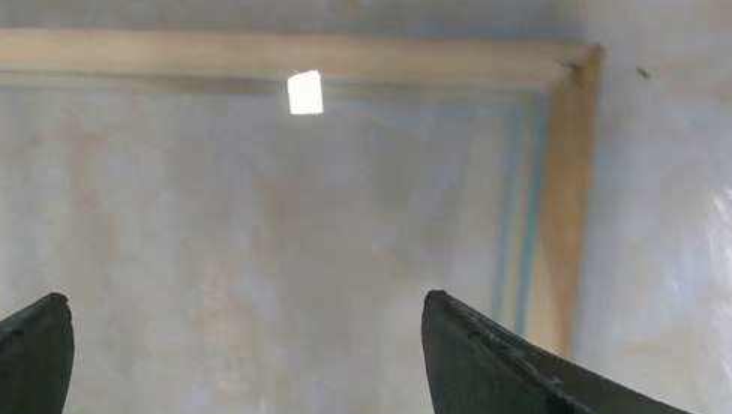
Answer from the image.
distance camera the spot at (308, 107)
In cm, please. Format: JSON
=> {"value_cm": 25.7}
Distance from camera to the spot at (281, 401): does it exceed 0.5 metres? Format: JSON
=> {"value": false}
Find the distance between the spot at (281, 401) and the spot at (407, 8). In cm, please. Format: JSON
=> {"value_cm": 16.6}
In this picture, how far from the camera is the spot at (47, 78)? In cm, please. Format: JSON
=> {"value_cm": 29.5}
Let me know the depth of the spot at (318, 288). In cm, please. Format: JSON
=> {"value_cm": 26.3}
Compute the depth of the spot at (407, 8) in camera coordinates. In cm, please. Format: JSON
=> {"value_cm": 24.2}
